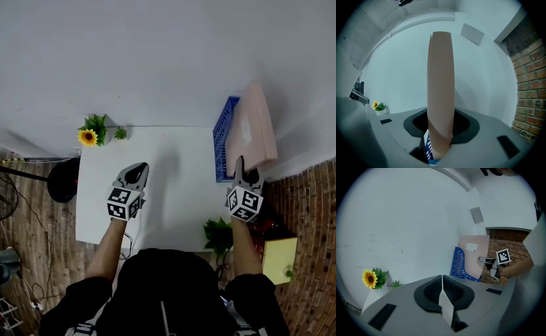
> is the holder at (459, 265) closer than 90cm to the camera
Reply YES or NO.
YES
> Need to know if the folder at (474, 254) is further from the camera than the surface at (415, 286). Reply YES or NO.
YES
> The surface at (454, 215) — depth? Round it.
40cm
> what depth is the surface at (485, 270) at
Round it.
62cm
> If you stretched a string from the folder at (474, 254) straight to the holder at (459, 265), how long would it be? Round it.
15cm
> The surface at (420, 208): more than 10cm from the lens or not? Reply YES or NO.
YES
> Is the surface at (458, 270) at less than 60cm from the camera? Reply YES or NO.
YES
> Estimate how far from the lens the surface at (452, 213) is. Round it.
38cm
